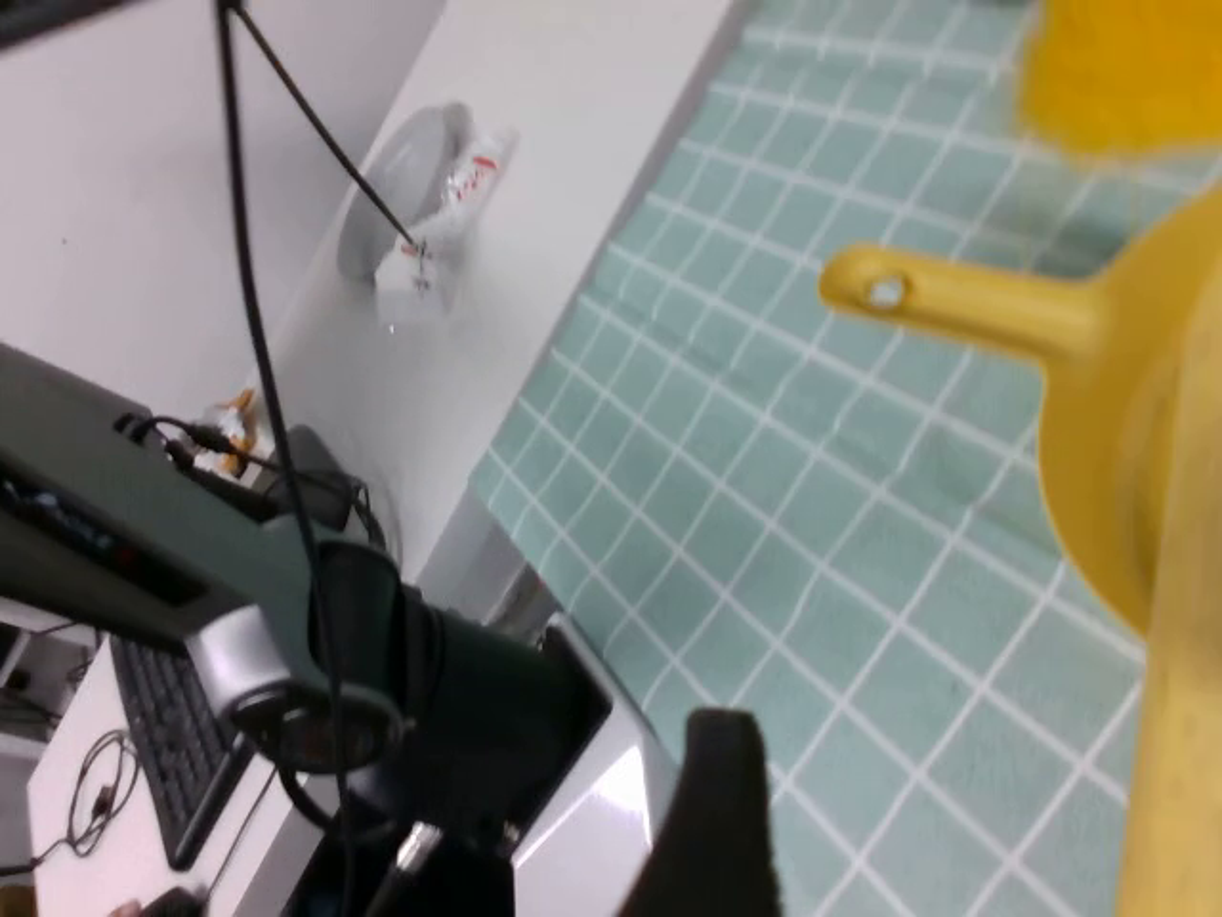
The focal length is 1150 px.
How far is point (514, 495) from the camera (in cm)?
70.4
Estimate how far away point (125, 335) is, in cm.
117.0
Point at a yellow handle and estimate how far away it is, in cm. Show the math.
Position in the image: (1041, 319)
Edge pixels: (955, 338), (967, 264)
Size in pixels = √((967 - 955)² + (338 - 264)²) = 75 px
Real size ≈ 2.6 cm
Depth = focal length × real size / size in pixels = 1150 × 2.6 / 75 = 39.9 cm
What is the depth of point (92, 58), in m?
1.031
